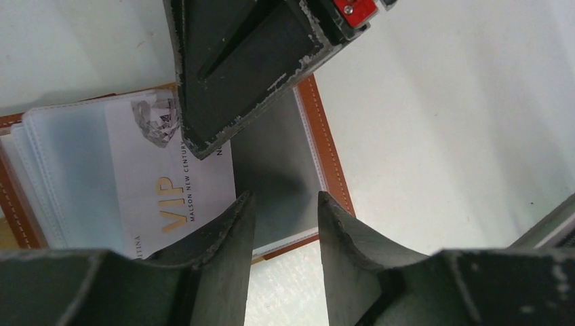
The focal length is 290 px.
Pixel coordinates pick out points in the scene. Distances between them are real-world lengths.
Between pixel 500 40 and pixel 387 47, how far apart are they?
3.70 inches

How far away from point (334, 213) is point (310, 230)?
0.056 m

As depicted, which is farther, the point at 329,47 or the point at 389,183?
the point at 389,183

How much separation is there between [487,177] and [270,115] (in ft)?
0.541

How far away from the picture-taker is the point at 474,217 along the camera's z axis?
0.672ft

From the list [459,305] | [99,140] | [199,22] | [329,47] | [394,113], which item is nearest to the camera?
[459,305]

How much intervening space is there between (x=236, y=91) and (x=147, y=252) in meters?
0.090

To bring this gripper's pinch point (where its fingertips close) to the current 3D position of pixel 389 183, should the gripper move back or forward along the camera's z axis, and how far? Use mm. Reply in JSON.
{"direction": "forward", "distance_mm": 36}

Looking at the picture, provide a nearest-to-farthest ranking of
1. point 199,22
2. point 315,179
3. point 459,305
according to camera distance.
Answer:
point 459,305 → point 199,22 → point 315,179

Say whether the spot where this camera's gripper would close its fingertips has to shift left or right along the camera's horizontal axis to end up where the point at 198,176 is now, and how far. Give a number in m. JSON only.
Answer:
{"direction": "left", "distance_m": 0.043}

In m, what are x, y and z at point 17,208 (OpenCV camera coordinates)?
(-0.117, 0.019, 0.125)

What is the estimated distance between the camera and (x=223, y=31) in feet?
0.312

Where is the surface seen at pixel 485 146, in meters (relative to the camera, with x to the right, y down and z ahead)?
(0.140, -0.013, 0.206)

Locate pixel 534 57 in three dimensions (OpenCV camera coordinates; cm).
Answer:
(18.3, -7.9, 21.5)

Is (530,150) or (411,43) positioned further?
(530,150)

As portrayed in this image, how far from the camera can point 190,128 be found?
4.78 inches

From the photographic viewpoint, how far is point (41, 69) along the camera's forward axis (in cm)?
13.4

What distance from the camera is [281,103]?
156 mm

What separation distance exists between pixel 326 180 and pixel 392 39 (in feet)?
0.327

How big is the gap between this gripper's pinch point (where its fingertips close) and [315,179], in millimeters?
22

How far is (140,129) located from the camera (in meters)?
0.135

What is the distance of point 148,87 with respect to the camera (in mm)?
146

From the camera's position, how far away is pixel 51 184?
0.126 meters

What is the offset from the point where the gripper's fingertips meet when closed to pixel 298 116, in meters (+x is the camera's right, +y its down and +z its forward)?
(0.007, -0.044, 0.009)

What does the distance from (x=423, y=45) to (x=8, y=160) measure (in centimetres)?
23.0

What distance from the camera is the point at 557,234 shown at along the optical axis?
0.735 feet

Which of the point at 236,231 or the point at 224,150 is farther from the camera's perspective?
the point at 224,150
